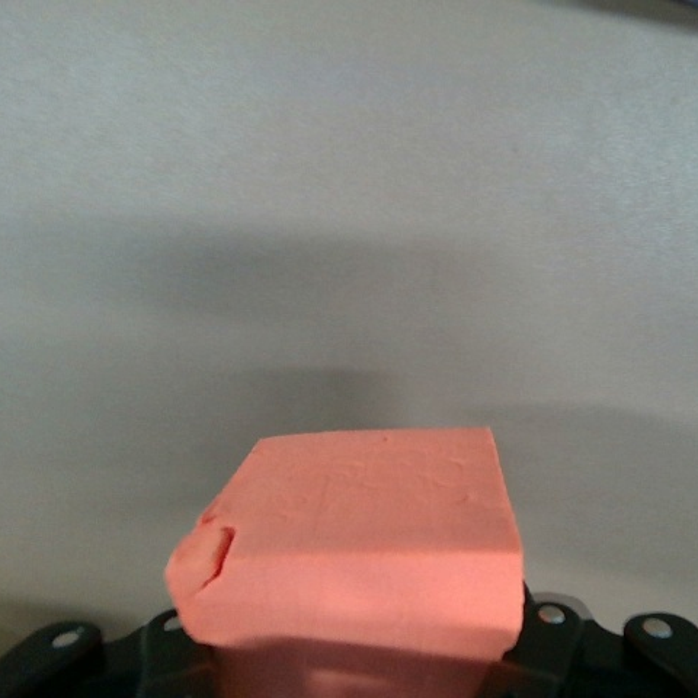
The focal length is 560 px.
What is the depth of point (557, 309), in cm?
22.4
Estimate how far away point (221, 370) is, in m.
0.246
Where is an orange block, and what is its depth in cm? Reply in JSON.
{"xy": [351, 566], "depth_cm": 9.5}
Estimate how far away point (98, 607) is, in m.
0.283
